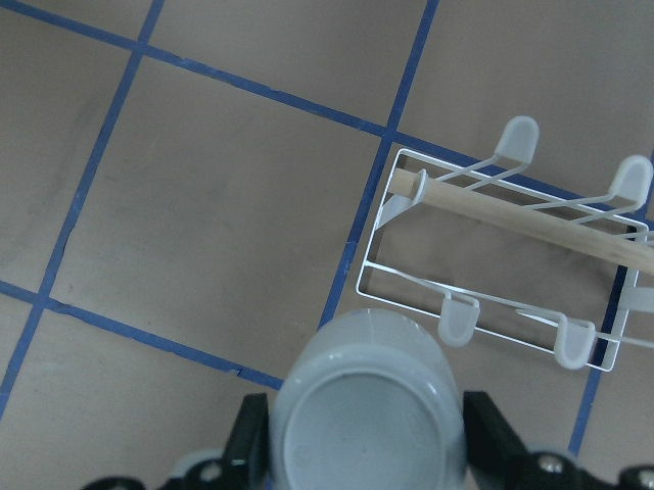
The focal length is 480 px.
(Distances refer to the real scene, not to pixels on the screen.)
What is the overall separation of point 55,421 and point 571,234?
42.1cm

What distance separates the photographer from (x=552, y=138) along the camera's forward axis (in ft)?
1.39

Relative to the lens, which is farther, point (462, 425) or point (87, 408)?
point (87, 408)

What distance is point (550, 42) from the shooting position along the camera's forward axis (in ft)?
1.41

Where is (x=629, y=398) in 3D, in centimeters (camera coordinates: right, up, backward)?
(26.0, -13.3, -40.9)

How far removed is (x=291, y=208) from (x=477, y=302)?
18.0 cm

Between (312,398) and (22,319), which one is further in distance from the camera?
(22,319)

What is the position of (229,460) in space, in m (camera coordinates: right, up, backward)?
(-0.024, -0.052, -0.114)

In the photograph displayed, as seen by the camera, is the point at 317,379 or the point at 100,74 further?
the point at 100,74

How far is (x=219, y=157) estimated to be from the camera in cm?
41.8

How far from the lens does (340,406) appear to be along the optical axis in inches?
5.51

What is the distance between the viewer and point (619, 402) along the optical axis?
409 mm

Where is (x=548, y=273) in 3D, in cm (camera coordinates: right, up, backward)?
(19.1, -2.4, -41.5)

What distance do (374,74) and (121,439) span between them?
386 millimetres

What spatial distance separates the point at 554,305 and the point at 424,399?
1.062 feet

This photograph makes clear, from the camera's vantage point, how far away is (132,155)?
1.369ft

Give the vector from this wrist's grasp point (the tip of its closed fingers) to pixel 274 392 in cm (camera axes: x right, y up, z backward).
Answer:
(-5.9, -6.9, -24.6)

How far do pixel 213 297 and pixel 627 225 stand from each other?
37.0cm

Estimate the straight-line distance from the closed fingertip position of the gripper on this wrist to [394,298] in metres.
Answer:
0.26

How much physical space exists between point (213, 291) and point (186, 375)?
75 mm

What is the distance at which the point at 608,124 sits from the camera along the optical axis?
42.4 cm

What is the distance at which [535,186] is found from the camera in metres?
0.42

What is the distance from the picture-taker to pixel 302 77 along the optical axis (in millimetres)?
424

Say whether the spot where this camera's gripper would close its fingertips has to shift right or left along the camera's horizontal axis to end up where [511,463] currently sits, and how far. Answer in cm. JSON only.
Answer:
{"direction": "right", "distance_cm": 3.2}

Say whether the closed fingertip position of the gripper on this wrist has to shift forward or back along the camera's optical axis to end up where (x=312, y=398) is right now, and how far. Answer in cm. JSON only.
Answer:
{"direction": "back", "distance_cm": 2.0}
